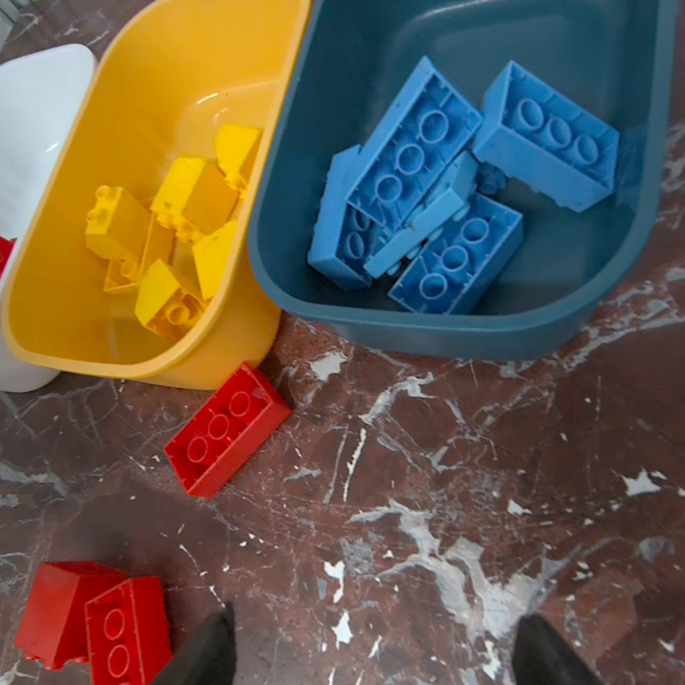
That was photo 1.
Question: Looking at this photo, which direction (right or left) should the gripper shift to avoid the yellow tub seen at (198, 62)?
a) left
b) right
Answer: b) right

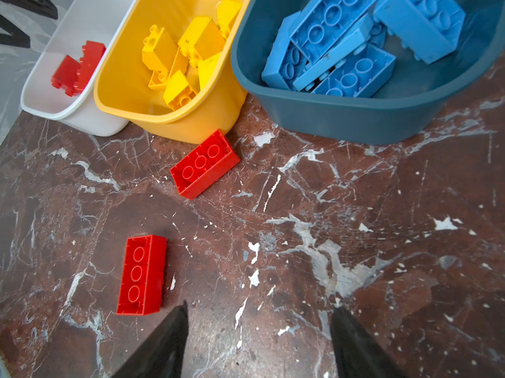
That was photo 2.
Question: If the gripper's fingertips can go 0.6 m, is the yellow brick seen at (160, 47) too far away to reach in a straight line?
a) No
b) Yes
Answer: a) No

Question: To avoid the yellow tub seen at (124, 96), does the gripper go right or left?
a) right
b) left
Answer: a) right

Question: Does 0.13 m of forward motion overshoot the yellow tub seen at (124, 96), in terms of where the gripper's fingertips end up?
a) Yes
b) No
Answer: b) No

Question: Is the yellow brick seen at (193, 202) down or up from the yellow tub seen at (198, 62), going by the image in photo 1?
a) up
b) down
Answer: b) down

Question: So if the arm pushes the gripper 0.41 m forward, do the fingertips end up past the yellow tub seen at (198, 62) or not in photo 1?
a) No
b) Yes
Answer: b) Yes

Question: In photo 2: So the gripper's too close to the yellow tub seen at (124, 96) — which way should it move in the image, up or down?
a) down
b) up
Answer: a) down

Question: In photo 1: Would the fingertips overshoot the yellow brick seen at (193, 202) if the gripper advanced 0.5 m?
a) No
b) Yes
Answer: b) Yes

